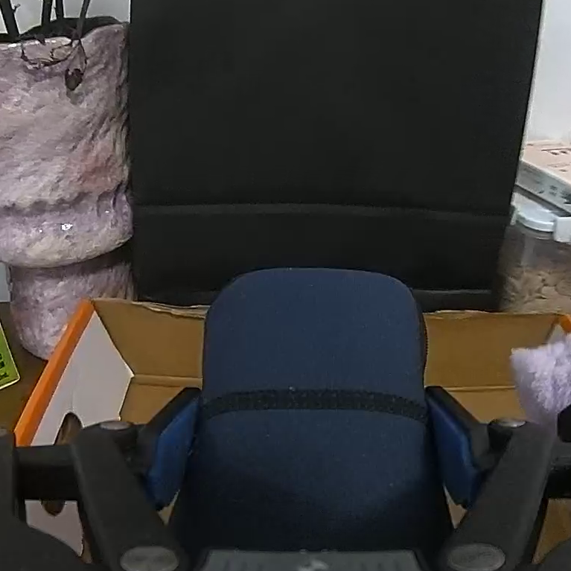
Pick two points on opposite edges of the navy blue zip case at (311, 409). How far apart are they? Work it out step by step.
True span ≈ 5.6 cm
Edges: (197, 411), (428, 408)
Span in pixels = √((428 − 197)² + (411 − 408)²) = 231 px
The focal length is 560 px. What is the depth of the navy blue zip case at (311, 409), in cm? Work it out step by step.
Depth = focal length × true span / span in pixels = 560 × 5.6 / 231 = 13.6 cm
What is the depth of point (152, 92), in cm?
30.7
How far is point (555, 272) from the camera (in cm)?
40.4
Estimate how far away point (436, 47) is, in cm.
30.8
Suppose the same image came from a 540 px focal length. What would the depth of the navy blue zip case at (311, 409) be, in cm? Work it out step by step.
Depth = focal length × true span / span in pixels = 540 × 5.6 / 231 = 13.1 cm
